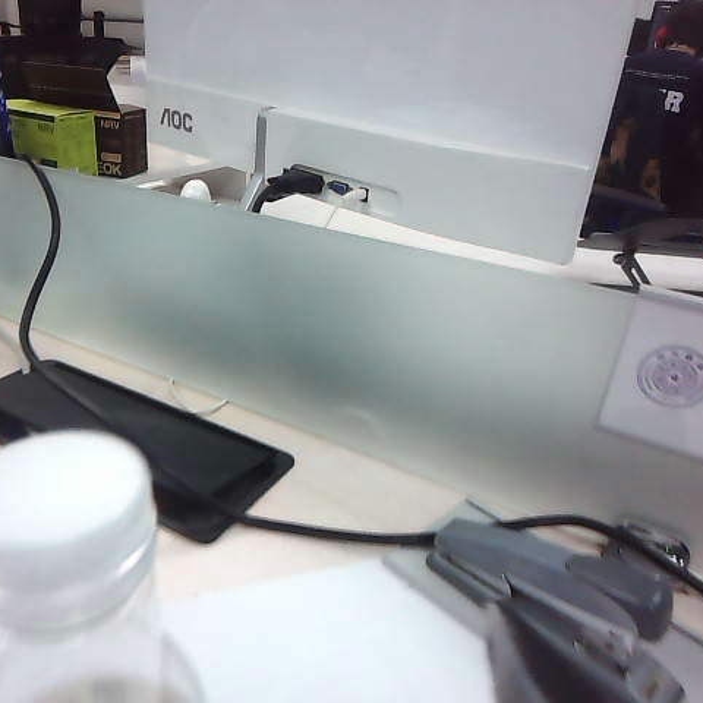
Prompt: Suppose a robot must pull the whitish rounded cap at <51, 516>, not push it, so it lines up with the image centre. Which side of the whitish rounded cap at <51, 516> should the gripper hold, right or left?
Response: right

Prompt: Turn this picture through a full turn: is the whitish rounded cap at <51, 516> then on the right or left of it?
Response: left

